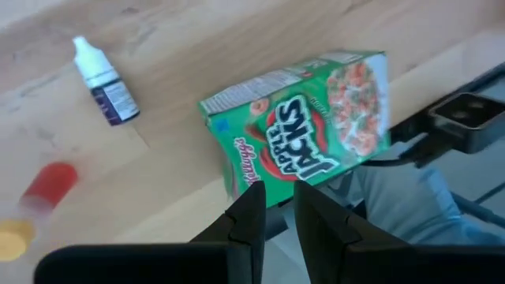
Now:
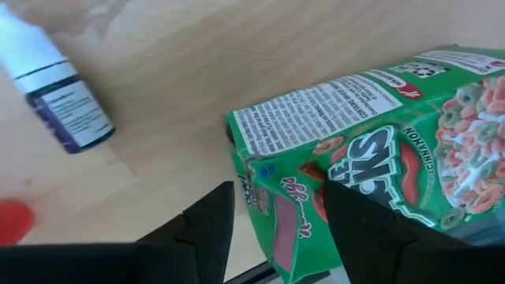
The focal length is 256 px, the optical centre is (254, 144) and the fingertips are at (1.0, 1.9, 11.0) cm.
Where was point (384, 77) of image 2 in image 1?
[295, 69]
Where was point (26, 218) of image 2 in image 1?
[72, 176]
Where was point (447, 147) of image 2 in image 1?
[336, 108]
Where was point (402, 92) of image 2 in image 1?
[303, 75]
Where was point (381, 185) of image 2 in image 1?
[304, 142]
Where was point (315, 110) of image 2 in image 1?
[250, 91]
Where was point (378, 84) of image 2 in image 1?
[290, 72]
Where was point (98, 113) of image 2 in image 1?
[131, 100]
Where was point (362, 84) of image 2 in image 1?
[281, 73]
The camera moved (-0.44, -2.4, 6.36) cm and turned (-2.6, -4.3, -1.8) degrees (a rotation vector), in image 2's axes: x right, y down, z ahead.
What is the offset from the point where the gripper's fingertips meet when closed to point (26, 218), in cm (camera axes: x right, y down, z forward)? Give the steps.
In image 1: (72, 176)
Lens distortion: small
Without the rotation = (72, 176) rotated by (2.6, 4.3, 1.8) degrees = (99, 158)
Disparity in x = 99 - 26 = 73 px
Pixels from centre = 99 - 254 = -155 px
Depth = (focal length × move right - pixels from centre × move ahead) / disparity = (256 × (-0.44) - (-155) × 6.36) / 73 = (-112.64 - (-985.8)) / 73 = 873.16 / 73 = 12.0 cm
Right of the camera = (x - centre x) × depth / focal length = (26 - 254) × 12.0 / 256 = -10.7 cm
Down from the camera = (y - centre y) × depth / focal length = (218 - 144) × 12.0 / 256 = 3.5 cm
From the fingertips = (right, down, depth) - fingertips = (-10.7, 3.5, 12.0) - (1.0, 1.9, 11.0) = (-11.7, 1.6, 1.0) cm
Between the fingers? no
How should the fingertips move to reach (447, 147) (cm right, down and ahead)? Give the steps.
In image 1: (336, 108)
Lens distortion: small
Without the rotation = (336, 108) rotated by (2.6, 4.3, 1.8) degrees = (360, 98)
Disparity in x = 360 - 447 = -87 px
Pixels from centre = 360 - 254 = 106 px
Depth = (focal length × move right - pixels from centre × move ahead) / disparity = (256 × (-0.44) - 106 × 6.36) / (-87) = (-112.64 - 674.16) / (-87) = -786.8 / (-87) = 9.0 cm
Right of the camera = (x - centre x) × depth / focal length = (447 - 254) × 9.0 / 256 = 6.8 cm
Down from the camera = (y - centre y) × depth / focal length = (147 - 144) × 9.0 / 256 = 0.1 cm
From the fingertips = (right, down, depth) - fingertips = (6.8, 0.1, 9.0) - (1.0, 1.9, 11.0) = (5.8, -1.8, -2.0) cm
Between the fingers? no
